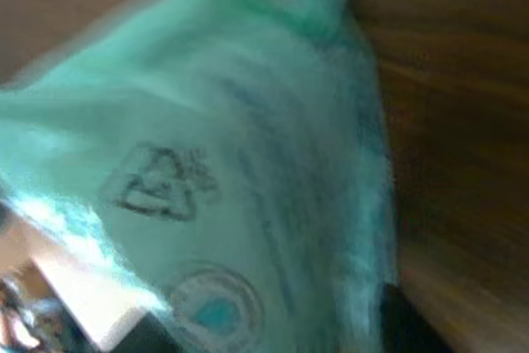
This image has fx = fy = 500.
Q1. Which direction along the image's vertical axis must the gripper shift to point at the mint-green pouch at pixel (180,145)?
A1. up

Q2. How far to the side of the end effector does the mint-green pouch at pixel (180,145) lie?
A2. 1.4 cm left

